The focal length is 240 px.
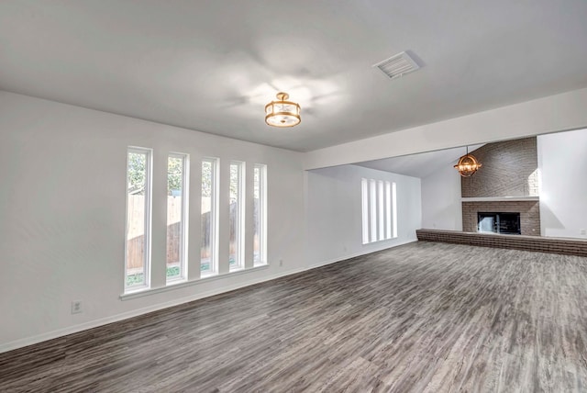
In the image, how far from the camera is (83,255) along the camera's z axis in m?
2.95

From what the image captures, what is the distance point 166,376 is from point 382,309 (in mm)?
2738

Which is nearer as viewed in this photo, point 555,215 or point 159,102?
point 159,102

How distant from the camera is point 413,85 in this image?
2457mm

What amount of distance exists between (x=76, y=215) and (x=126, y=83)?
68.7 inches

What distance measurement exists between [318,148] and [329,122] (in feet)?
5.32

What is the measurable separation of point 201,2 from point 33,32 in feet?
4.25

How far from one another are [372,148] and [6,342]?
5312 millimetres

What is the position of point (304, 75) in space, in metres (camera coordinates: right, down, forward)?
(0.11, -1.12, 2.23)

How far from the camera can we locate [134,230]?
3432mm

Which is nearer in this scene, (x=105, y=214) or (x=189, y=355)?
(x=189, y=355)

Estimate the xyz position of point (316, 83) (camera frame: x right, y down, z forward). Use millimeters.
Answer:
(231, -1120, 2379)

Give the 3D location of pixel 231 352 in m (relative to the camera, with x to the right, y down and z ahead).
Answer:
(-0.63, 1.59, 2.46)

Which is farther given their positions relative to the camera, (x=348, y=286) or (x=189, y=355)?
(x=348, y=286)

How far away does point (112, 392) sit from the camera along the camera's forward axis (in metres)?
1.93

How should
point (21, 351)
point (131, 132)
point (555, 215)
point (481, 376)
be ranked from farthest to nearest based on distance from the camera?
point (555, 215)
point (131, 132)
point (21, 351)
point (481, 376)

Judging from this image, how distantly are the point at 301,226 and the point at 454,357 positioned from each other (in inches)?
139

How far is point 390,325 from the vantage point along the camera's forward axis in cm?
300

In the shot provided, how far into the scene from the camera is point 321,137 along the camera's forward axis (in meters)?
4.28

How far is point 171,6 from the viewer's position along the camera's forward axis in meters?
1.46

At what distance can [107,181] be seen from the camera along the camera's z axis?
314 centimetres

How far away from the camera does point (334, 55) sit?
76.6 inches

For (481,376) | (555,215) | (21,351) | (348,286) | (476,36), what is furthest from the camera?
(555,215)
